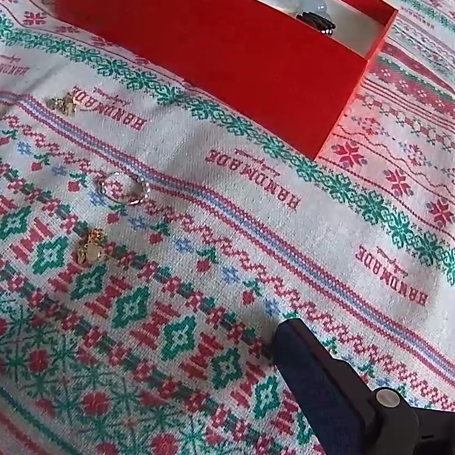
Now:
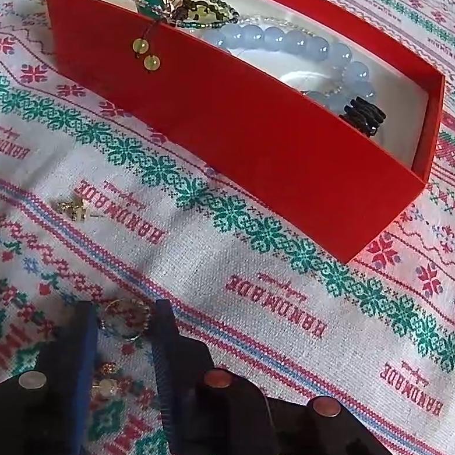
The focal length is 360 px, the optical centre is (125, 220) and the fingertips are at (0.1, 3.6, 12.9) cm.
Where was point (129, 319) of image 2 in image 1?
[116, 191]
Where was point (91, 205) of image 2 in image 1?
[81, 104]
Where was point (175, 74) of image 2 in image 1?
out of view
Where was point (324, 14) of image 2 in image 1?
out of view
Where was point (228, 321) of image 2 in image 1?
[209, 185]
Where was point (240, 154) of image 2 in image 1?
[212, 68]
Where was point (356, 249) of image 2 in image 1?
[320, 142]
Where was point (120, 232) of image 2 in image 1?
[106, 122]
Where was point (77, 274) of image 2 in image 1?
[67, 152]
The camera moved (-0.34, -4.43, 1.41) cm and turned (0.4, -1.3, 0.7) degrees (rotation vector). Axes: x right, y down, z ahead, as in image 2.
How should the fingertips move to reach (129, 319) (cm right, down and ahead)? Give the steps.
In image 1: (116, 191)
Lens distortion: small
With the camera's turn undone = (116, 191) rotated by (-0.4, 1.3, -0.7) degrees = (124, 194)
Shift in y = 194 - 319 = -125 px
Pixels from centre = 194 - 220 = -26 px
Depth = (focal length * move down - pixels from centre * move ahead) / shift = (360 * (-4.43) - (-26) * 1.41) / (-125) = (-1594.8 - (-36.66)) / (-125) = -1558.14 / (-125) = 12.5 cm
Right of the camera = (x - centre x) * depth / focal length = (129 - 125) * 12.5 / 360 = 0.1 cm
Down from the camera = (y - centre y) * depth / focal length = (319 - 220) * 12.5 / 360 = 3.4 cm
Offset = (right, down, depth) - fingertips = (0.1, 3.4, 12.5) - (0.1, 3.6, 12.9) = (0.0, -0.2, -0.4) cm
If I closed now, would that point be between the fingertips? yes
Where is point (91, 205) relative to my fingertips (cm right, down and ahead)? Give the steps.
In image 1: (81, 104)
Lens distortion: small
With the camera's turn undone = (81, 104) rotated by (-0.4, 1.3, -0.7) degrees = (88, 108)
Shift in y = 108 - 205 = -97 px
Pixels from centre = 108 - 220 = -112 px
Depth = (focal length * move down - pixels from centre * move ahead) / shift = (360 * (-4.43) - (-112) * 1.41) / (-97) = (-1594.8 - (-157.92)) / (-97) = -1436.88 / (-97) = 14.8 cm
Right of the camera = (x - centre x) * depth / focal length = (91 - 125) * 14.8 / 360 = -1.4 cm
Down from the camera = (y - centre y) * depth / focal length = (205 - 220) * 14.8 / 360 = -0.6 cm
Offset = (right, down, depth) - fingertips = (-1.4, -0.6, 14.8) - (0.1, 3.6, 12.9) = (-1.5, -4.2, 1.9) cm
If I closed now, would that point be between the fingertips? no
